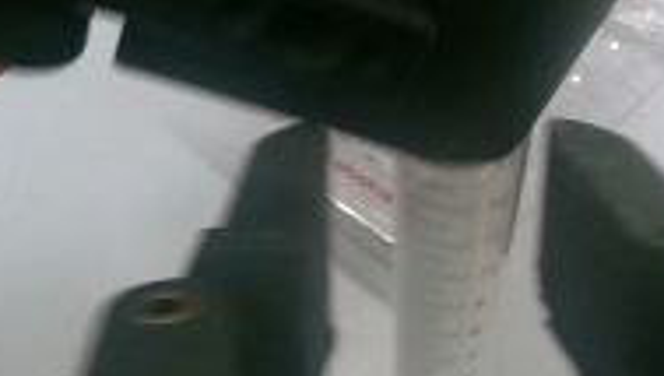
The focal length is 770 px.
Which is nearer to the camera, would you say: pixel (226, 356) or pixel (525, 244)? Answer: Pixel (226, 356)
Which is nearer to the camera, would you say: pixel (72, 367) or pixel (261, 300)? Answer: Pixel (261, 300)
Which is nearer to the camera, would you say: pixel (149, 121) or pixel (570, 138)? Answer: Pixel (570, 138)
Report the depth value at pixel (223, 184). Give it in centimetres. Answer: 26.3 centimeters
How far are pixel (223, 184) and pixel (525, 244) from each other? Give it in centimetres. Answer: 10.3 centimeters
